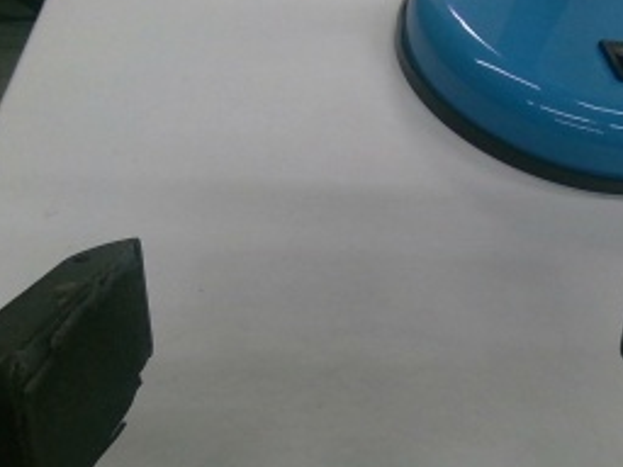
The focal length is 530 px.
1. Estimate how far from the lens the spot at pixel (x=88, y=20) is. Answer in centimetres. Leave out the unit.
21.0
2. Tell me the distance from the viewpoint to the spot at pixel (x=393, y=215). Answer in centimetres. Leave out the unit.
16.2
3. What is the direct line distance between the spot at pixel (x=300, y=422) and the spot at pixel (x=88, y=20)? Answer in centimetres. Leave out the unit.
17.6
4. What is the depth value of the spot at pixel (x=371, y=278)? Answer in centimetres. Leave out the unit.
14.8
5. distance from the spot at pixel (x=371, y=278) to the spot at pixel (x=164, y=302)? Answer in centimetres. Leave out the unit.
5.7
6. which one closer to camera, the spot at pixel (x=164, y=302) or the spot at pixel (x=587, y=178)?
spot at pixel (x=164, y=302)
